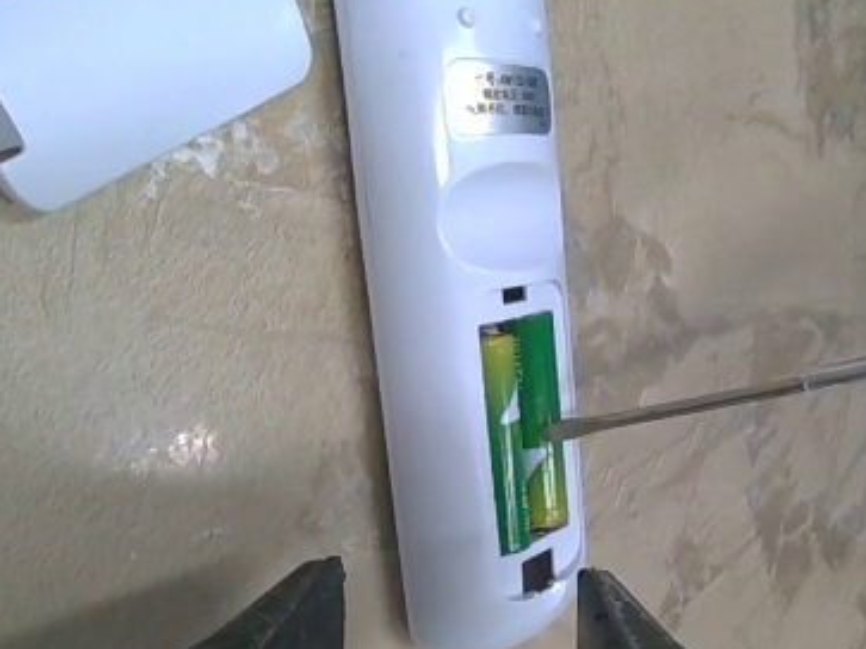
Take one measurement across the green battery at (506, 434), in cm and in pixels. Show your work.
Physical span ~ 4.3 cm
Edges: (498, 331), (517, 550)
Span in the image = sqrt((517 - 498)**2 + (550 - 331)**2) = 220 px
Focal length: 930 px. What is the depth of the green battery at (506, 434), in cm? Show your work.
Depth = focal length * physical span / span in the image = 930 * 4.3 / 220 = 18.2 cm
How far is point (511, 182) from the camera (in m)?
0.171
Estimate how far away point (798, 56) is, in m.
0.285
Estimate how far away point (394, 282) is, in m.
0.166
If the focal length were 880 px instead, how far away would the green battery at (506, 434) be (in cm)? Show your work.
Depth = focal length * physical span / span in the image = 880 * 4.3 / 220 = 17.2 cm
